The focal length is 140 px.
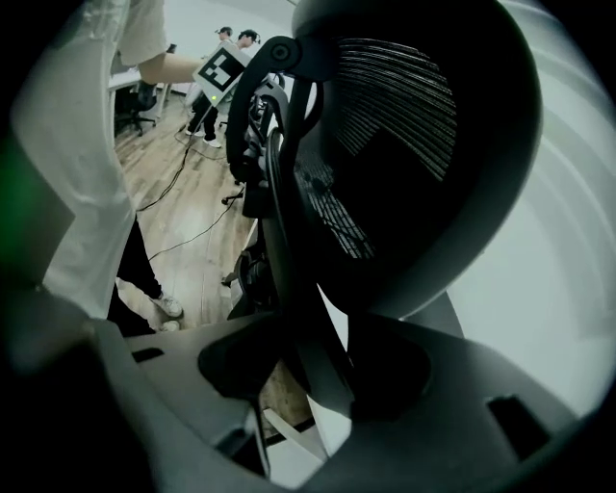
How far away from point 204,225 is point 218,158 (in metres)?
1.146

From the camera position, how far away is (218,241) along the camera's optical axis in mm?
1071

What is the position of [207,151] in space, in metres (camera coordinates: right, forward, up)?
(-1.367, 1.510, 1.244)

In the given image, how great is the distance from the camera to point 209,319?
76.0cm

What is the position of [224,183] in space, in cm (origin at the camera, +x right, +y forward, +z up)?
(-94.6, 141.5, 68.3)

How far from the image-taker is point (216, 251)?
102.1 cm

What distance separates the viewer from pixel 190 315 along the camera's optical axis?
2.317ft

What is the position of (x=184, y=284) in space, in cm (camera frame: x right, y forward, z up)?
(-83.1, 77.1, -26.3)

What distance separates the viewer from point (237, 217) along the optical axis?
129.9cm

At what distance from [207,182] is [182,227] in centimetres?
63.7

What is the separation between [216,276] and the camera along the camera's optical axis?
0.932m

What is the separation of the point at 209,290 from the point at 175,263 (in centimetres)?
31.0

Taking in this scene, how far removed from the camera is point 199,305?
2.531 ft

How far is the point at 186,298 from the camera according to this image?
2.425ft

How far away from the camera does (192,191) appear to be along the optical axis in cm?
112.8
